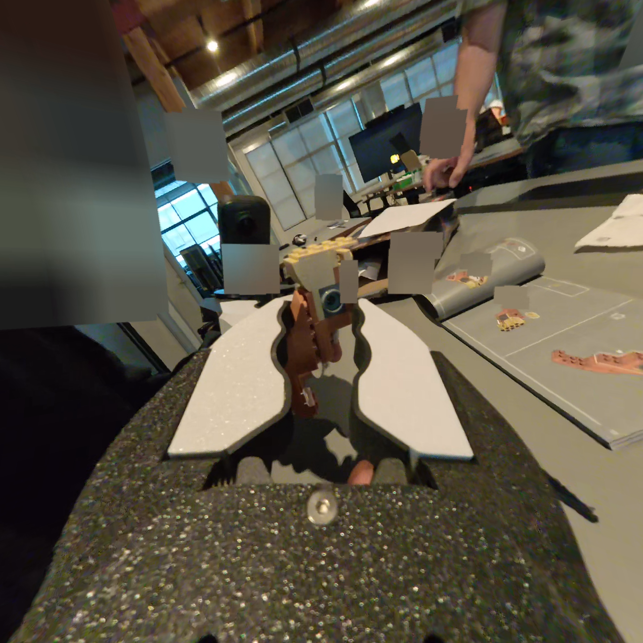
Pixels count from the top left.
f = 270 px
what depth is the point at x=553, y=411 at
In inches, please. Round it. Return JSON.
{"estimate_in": 7}
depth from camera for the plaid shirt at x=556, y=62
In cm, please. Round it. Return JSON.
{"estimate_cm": 59}
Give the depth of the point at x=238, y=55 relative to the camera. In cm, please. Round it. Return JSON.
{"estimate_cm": 407}
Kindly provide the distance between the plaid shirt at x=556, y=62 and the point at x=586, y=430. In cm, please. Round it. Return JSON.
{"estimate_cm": 84}
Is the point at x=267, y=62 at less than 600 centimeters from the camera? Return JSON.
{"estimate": true}
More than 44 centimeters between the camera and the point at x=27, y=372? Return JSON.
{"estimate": false}
